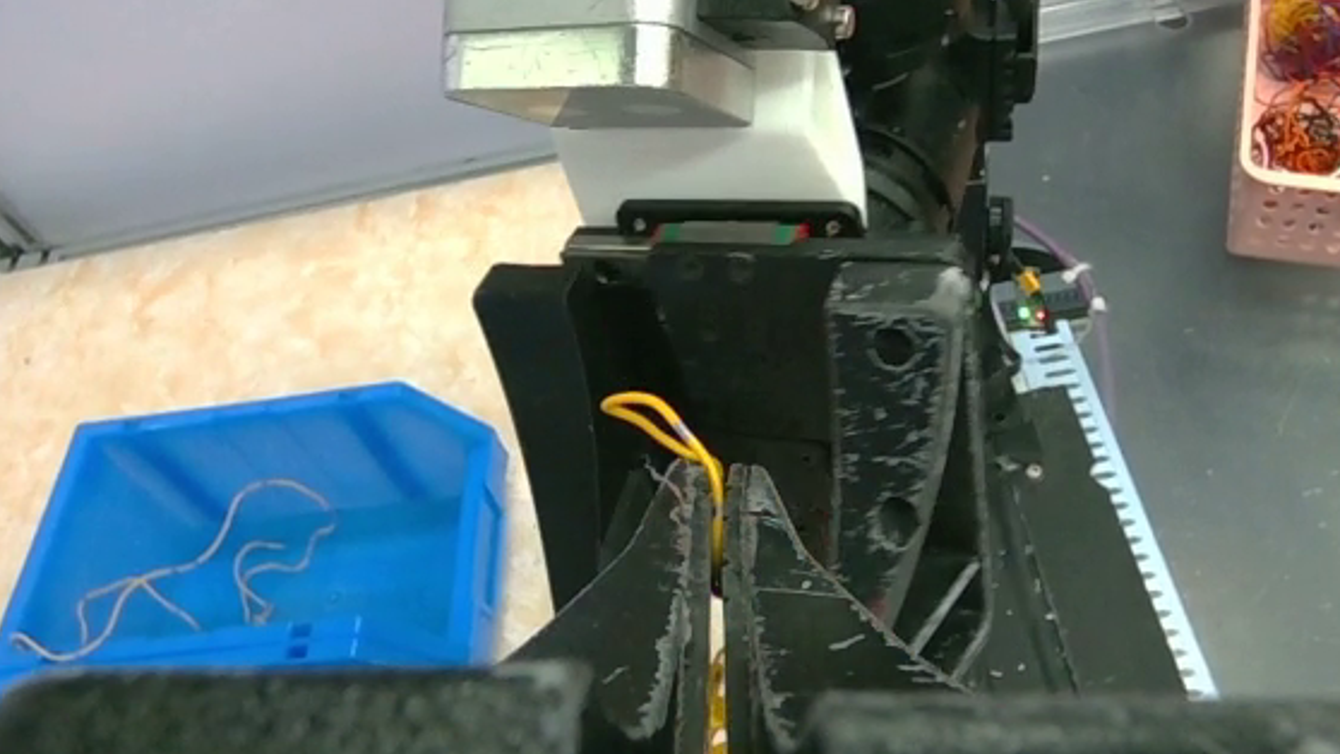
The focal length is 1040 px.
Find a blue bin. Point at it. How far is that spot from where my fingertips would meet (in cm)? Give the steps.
Where the fingertips would meet: pixel (720, 493), depth: about 14.9 cm
Blue bin: pixel (431, 464), depth: about 63.8 cm
Ahead = object depth - fingertip depth = 63.8 - 14.9 = 48.9 cm
Right of the fingertips: about -17.8 cm
Down from the fingertips: about 4.6 cm
Straight-line distance = sqrt(ahead^2 + right^2 + down^2) = sqrt(48.9^2 + (-17.8)^2 + 4.6^2) = 52.2 cm
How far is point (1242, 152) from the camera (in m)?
0.619
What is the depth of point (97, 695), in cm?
3.5
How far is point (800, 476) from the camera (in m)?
0.222
